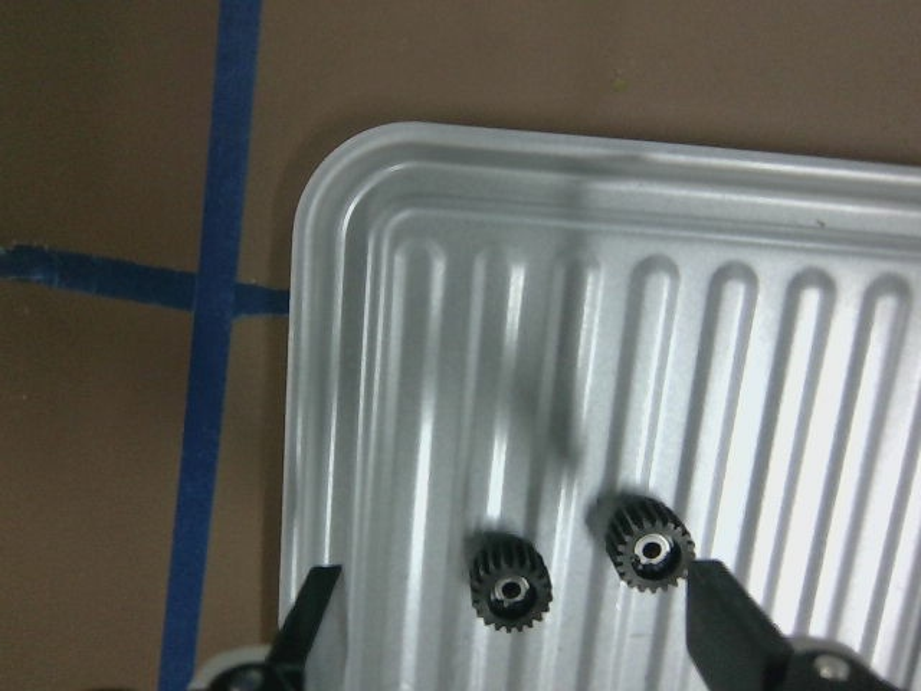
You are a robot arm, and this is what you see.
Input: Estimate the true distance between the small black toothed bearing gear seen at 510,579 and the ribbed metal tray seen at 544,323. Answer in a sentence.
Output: The ribbed metal tray seen at 544,323 lies at a distance from the small black toothed bearing gear seen at 510,579 of about 0.068 meters.
